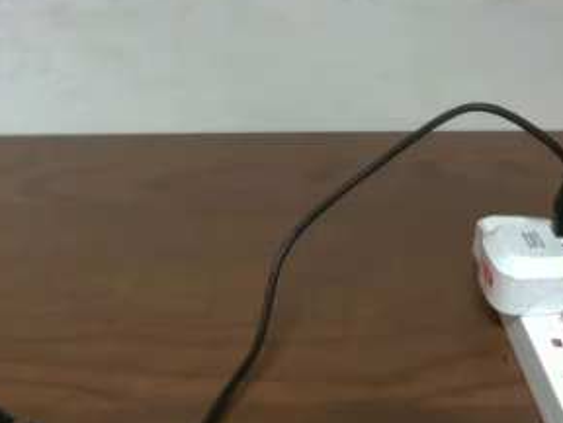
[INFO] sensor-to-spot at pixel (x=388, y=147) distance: 58.6 cm
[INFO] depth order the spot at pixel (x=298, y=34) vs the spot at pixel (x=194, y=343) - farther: the spot at pixel (x=298, y=34)
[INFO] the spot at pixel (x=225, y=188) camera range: 52.7 cm
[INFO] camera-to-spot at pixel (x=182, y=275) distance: 42.5 cm
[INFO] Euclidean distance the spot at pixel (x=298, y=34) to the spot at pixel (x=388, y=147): 13.2 cm
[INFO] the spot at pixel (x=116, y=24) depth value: 58.4 cm
